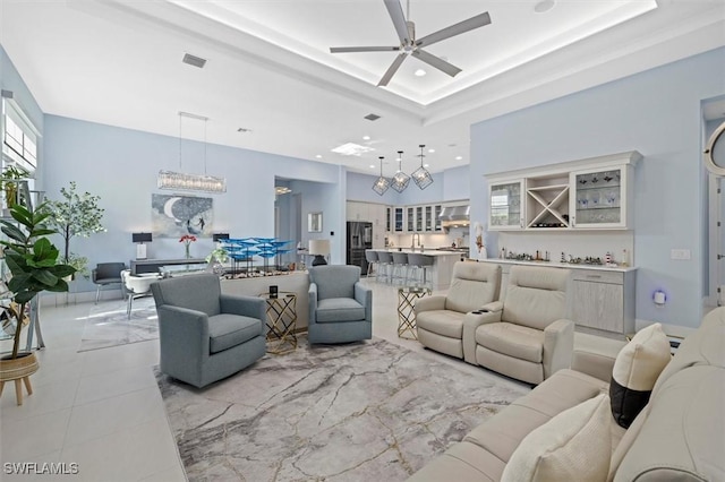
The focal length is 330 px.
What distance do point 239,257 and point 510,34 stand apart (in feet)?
14.3

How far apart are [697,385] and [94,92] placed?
23.2 ft

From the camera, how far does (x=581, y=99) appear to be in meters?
4.84

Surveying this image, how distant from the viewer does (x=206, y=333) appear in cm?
281

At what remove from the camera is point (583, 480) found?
30.3 inches

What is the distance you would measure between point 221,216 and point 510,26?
6.91m

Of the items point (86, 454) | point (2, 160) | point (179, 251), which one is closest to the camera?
point (86, 454)

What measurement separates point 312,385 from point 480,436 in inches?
73.4

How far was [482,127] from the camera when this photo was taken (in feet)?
19.8

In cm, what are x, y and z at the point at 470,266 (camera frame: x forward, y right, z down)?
(402, 131, 31)

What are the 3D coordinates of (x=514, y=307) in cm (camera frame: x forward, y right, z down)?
(342, 157, 68)

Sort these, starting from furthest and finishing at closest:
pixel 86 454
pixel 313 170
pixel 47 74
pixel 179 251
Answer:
pixel 313 170, pixel 179 251, pixel 47 74, pixel 86 454

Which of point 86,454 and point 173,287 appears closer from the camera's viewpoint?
point 86,454

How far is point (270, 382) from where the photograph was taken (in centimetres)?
299

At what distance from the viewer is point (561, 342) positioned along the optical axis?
279cm

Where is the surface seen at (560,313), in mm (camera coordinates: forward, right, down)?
(3105, 1848, 683)

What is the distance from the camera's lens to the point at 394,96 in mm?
5531

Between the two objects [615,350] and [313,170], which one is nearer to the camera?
[615,350]

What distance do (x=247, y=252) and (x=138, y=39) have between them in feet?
8.62

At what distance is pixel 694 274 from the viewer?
13.0ft

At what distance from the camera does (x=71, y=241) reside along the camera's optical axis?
6348 millimetres

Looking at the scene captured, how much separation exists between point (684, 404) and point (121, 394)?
11.7 feet

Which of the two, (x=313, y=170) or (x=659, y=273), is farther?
(x=313, y=170)
